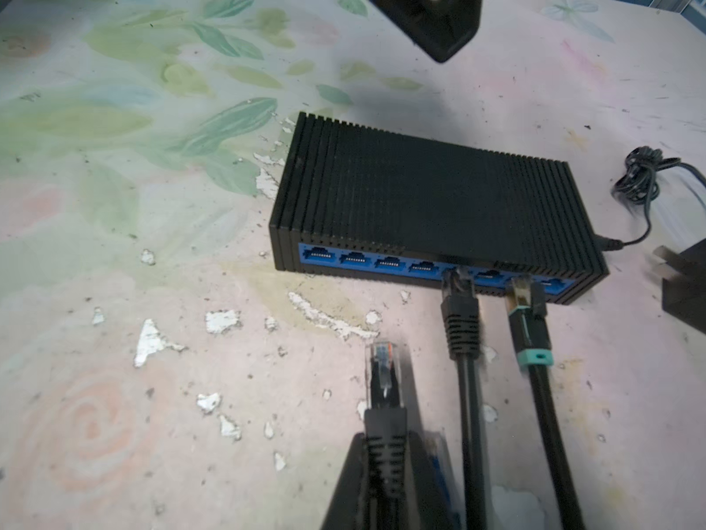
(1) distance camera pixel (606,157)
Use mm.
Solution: 204 millimetres
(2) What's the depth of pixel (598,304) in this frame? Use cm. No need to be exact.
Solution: 14 centimetres
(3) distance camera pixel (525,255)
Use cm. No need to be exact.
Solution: 12 centimetres
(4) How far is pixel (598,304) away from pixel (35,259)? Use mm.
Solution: 249 millimetres
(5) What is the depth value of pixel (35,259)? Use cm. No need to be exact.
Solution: 13 centimetres
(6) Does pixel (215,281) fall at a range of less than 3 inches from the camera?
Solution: no
